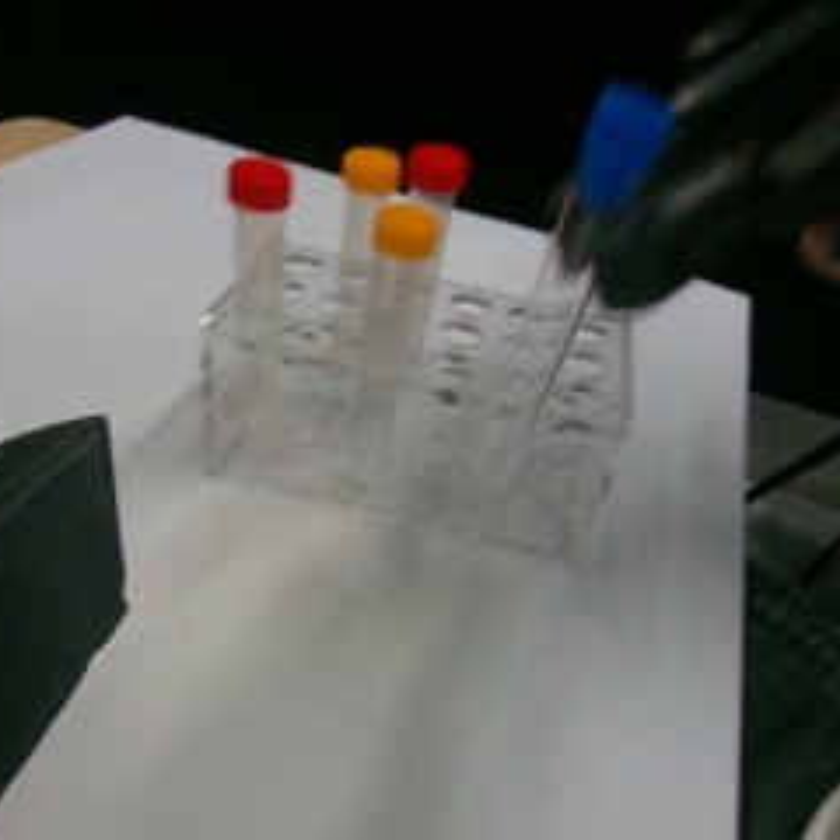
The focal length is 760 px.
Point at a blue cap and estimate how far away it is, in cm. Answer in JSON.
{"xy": [628, 127], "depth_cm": 15.9}
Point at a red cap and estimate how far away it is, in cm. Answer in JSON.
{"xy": [257, 173], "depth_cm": 24.2}
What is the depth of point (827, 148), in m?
0.161
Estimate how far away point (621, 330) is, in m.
0.306
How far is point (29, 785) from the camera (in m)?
0.206
